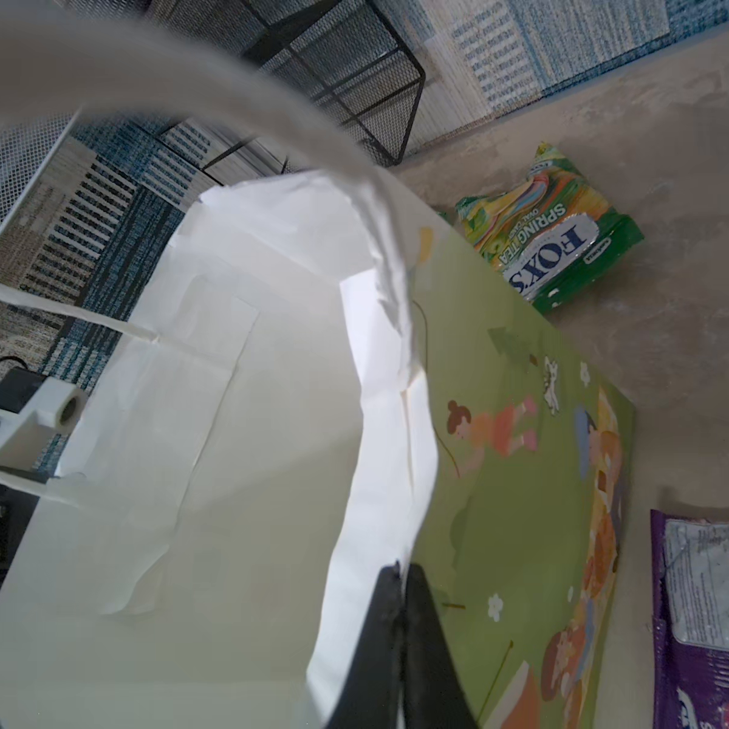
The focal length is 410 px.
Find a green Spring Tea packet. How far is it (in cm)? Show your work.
Position in the image: (550, 246)
Edges: (513, 188), (593, 280)
Span in the image = sqrt((593 - 513)^2 + (280 - 188)^2) = 122 px
Physical span: about 10.7 cm
Depth = focal length * physical span / span in the image = 410 * 10.7 / 122 = 36.0 cm
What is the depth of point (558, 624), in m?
0.18
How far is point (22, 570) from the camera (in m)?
0.16
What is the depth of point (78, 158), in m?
0.60
